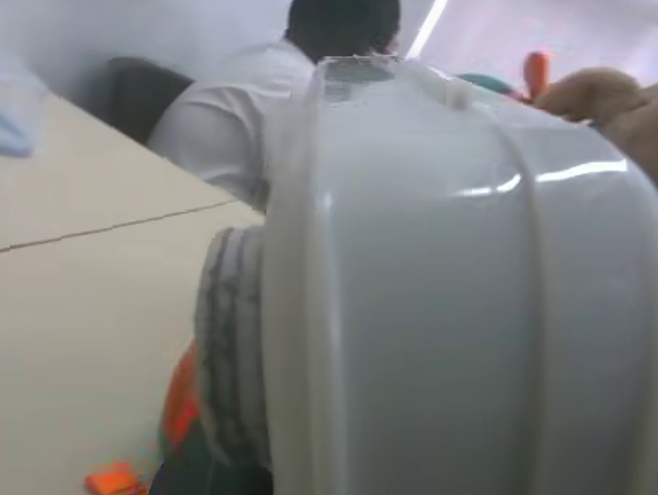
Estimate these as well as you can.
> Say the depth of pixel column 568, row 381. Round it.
5 cm or so.
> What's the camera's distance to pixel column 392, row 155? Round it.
Depth: 6 cm.
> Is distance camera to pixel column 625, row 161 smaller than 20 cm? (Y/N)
Y
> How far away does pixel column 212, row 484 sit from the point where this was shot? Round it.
Pixel column 212, row 484 sits about 6 cm away.
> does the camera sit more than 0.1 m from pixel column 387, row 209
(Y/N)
N
